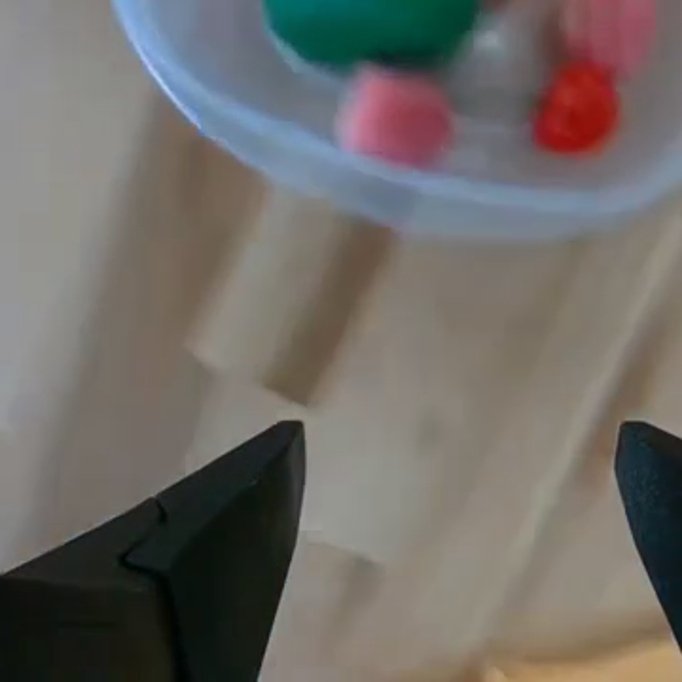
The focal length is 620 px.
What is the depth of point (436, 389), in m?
0.209
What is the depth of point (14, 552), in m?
0.204
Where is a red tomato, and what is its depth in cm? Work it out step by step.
Location: (578, 110)
Edges: (576, 61), (576, 152)
Size in pixels = 152 - 61 = 91 px
Physical size: about 2.6 cm
Depth = focal length * physical size / size in pixels = 620 * 2.6 / 91 = 17.7 cm
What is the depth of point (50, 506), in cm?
20.3
